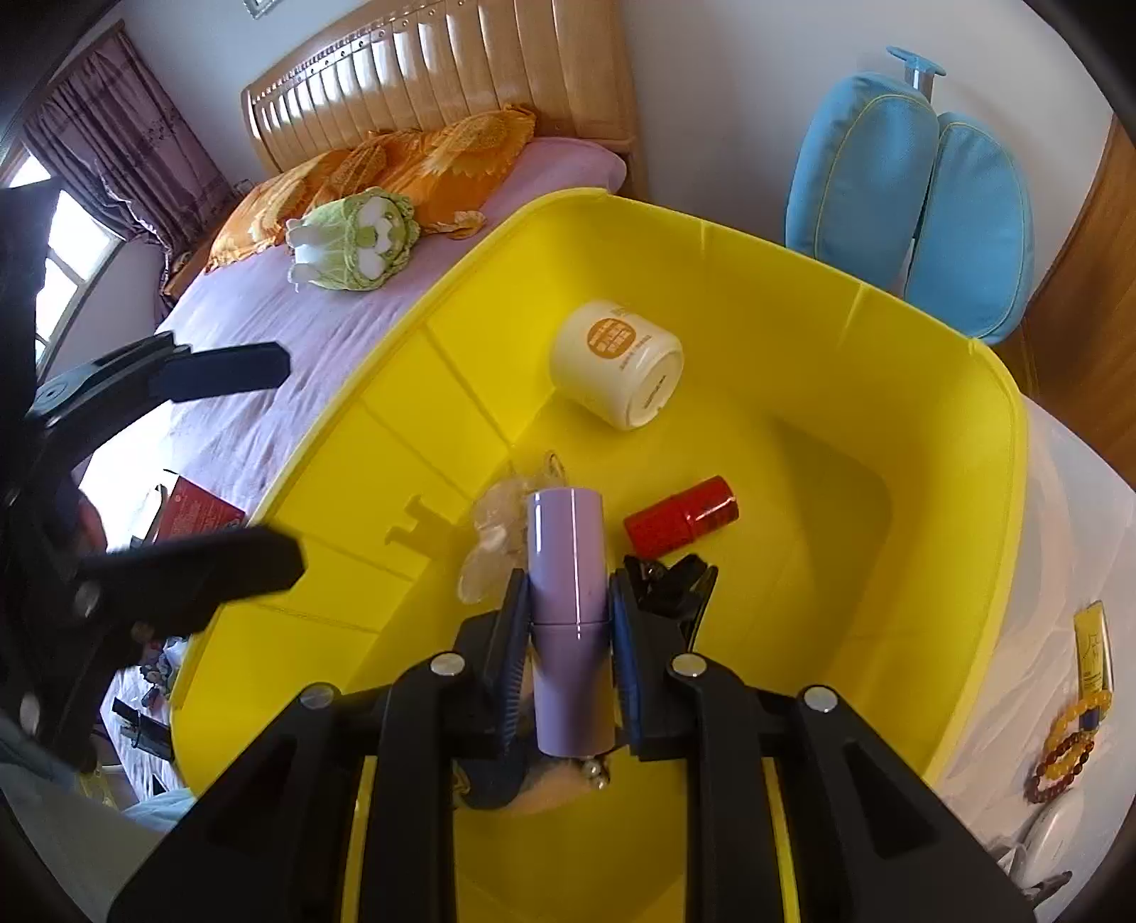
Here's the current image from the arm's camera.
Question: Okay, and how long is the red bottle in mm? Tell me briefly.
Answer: It measures roughly 55mm.

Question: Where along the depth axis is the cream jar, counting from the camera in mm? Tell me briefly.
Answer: 201mm, roughly.

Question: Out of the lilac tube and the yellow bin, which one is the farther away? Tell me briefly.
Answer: the yellow bin

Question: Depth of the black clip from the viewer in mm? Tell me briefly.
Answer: 177mm from the camera.

